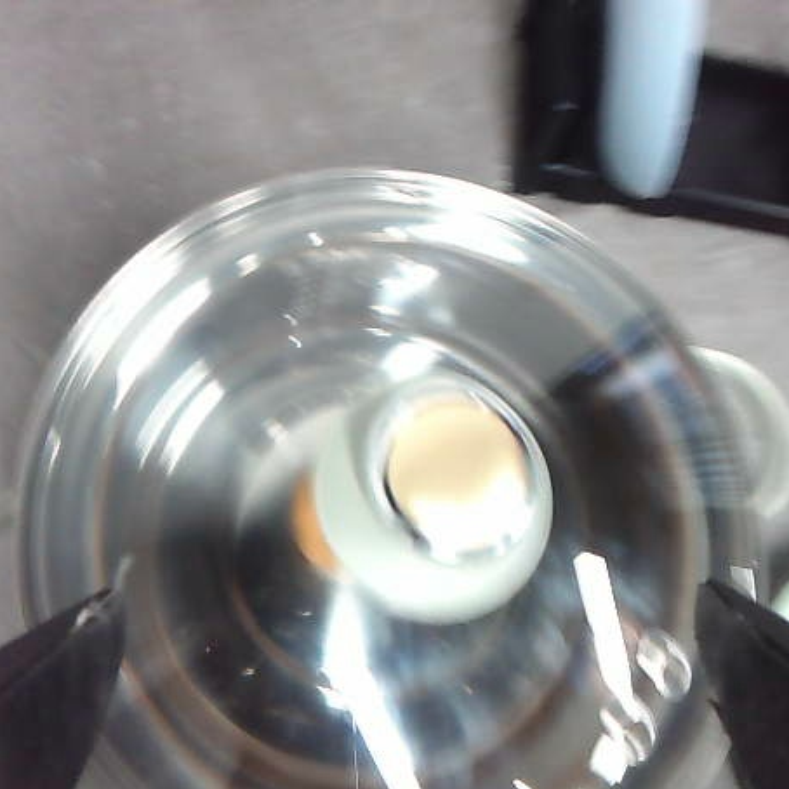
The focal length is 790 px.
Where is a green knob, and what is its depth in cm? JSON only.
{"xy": [450, 478], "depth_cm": 20.8}
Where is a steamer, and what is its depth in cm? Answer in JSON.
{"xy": [367, 504], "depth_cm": 21.1}
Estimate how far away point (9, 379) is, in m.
0.38
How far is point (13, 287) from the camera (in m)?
0.39
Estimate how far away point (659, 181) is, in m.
0.38
